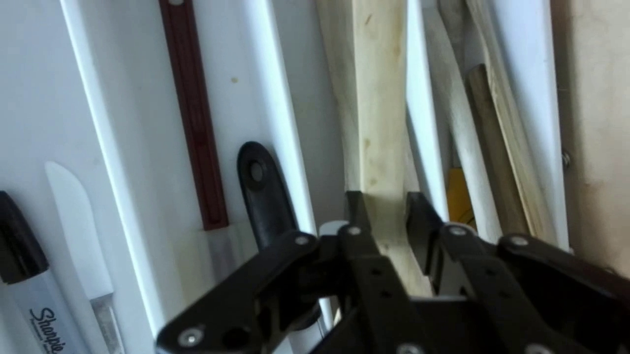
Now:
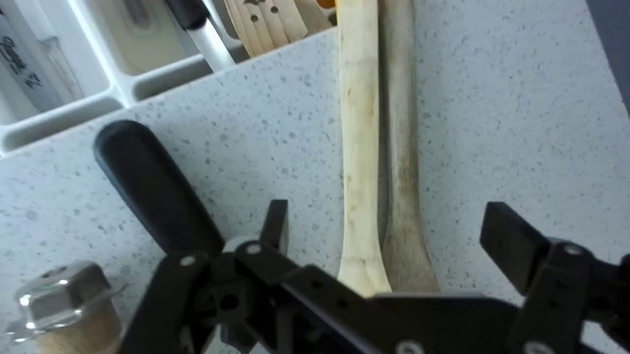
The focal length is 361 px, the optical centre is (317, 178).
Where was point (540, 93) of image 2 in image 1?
out of view
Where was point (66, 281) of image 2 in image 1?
out of view
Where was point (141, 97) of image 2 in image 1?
out of view
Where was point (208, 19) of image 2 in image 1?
[319, 320]
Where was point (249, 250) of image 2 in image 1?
on the gripper
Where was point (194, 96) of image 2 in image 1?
out of view
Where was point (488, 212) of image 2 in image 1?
on the gripper
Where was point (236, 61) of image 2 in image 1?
out of view
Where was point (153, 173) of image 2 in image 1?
out of view
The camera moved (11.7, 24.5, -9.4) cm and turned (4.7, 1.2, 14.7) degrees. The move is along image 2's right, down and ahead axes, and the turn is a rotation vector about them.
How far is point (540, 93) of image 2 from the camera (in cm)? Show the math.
Match in image 1: out of view, so can't triangulate
Depth ≈ 27.4 cm
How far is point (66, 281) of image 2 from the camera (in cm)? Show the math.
Match in image 1: out of view, so can't triangulate
Depth ≈ 14.9 cm
